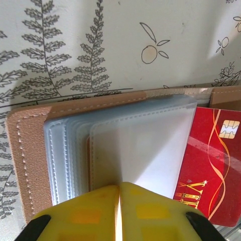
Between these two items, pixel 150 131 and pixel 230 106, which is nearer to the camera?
pixel 150 131

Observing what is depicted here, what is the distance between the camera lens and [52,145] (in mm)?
72

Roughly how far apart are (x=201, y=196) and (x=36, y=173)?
0.102 metres

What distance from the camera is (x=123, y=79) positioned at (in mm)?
84

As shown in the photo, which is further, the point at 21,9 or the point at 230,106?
the point at 230,106

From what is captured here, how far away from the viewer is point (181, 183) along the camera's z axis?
120 millimetres

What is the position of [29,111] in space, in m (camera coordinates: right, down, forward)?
(-0.031, -0.003, 0.066)

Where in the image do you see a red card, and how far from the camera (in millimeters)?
(218, 166), 116 millimeters

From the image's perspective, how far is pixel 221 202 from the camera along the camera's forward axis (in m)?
0.126

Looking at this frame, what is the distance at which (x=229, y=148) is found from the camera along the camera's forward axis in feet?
0.368

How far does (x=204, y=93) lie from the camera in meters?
0.109

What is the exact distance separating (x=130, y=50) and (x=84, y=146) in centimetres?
4.2

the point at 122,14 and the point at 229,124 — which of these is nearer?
the point at 122,14

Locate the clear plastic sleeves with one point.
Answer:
[137, 145]

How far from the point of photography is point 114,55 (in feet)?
0.252

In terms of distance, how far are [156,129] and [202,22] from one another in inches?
2.18

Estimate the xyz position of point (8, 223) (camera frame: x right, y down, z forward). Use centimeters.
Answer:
(-5.0, 4.6, 8.4)

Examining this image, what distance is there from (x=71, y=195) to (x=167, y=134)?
2.03 inches

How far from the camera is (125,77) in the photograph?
84 millimetres
